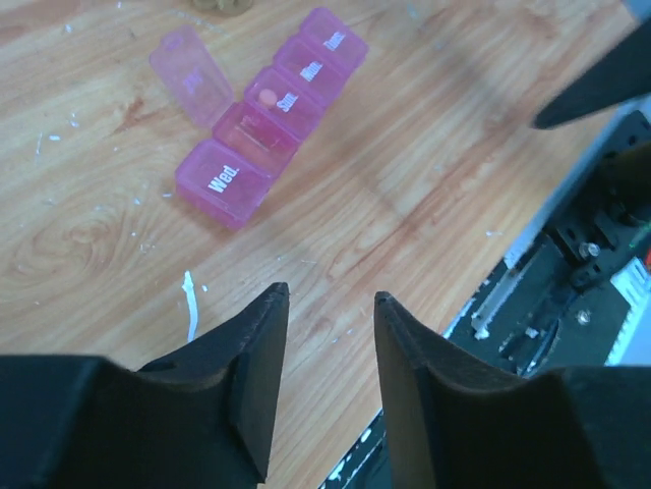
### How far should the end effector advance along its axis to be level with the pink pill box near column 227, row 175? I need it in metres.
approximately 0.061 m

### Left/right offset of the pink pill box with respect to the end effector? I need it in metres.
0.049 m to the left

